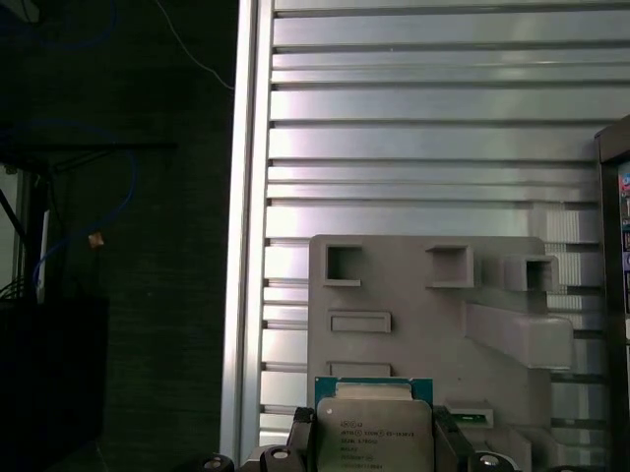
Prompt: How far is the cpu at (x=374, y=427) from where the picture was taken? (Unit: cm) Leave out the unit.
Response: 12.7

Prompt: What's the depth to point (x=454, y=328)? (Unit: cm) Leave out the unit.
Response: 35.4

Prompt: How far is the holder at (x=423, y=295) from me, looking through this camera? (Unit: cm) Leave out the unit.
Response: 35.9

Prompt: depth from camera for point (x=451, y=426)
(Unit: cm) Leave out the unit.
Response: 12.2

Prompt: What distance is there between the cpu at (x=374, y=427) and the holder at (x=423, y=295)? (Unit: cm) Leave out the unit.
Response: 24.6

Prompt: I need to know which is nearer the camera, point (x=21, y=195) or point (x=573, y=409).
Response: point (x=573, y=409)

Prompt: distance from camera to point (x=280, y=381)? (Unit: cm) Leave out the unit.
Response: 36.9

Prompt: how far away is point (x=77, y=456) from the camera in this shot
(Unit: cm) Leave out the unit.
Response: 119.8

